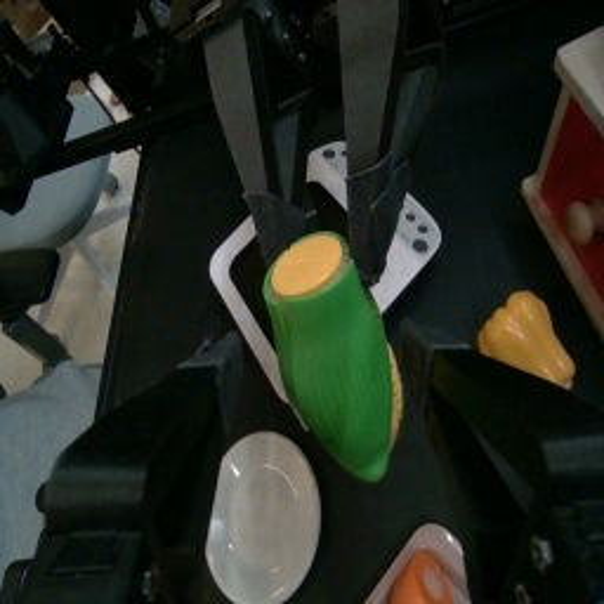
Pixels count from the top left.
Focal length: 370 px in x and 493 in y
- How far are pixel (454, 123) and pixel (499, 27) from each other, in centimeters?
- ~13.1 centimeters.
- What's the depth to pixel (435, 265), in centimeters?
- ~33.2 centimeters.
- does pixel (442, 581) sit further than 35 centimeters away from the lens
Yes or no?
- No.
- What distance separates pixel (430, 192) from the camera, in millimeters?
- ~365 millimeters.
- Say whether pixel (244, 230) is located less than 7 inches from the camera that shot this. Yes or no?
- No.
